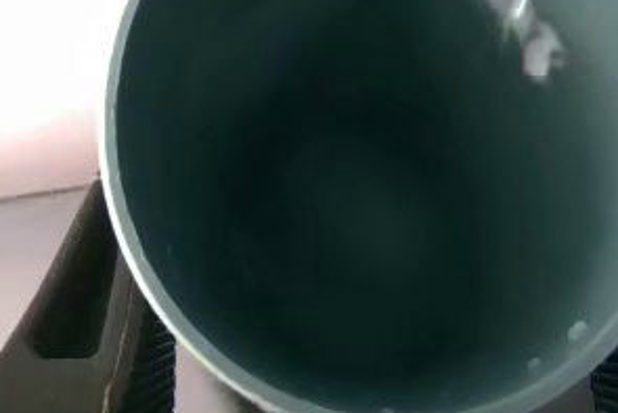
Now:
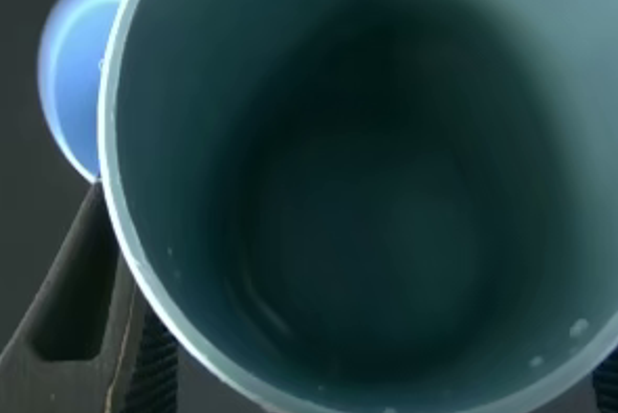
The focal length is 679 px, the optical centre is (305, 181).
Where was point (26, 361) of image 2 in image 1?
on the gripper
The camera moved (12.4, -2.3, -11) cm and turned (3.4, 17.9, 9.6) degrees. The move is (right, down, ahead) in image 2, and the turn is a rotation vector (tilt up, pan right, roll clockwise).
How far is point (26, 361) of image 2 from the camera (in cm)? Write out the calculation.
In image 1: it moves with the camera, so can't triangulate
Depth ≈ 8.0 cm
